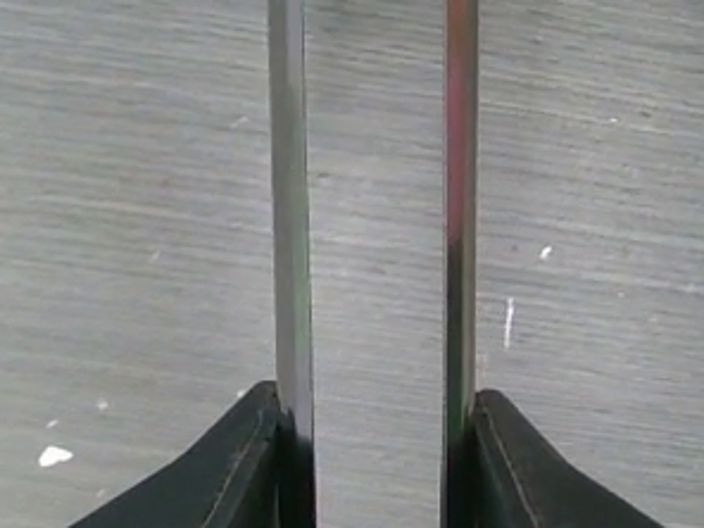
Question: If I'm looking through this camera, how far away is the surface at 567,388 in inches?
Answer: 11.2 in

Question: More than 20 in between the camera and the surface at 155,327?
Answer: no

Question: Report the depth value at the surface at 579,186. In inches, please.
Answer: 10.2 in

Question: Guess how far the surface at 77,191 is from the lens. In inches, please.
Answer: 10.6 in

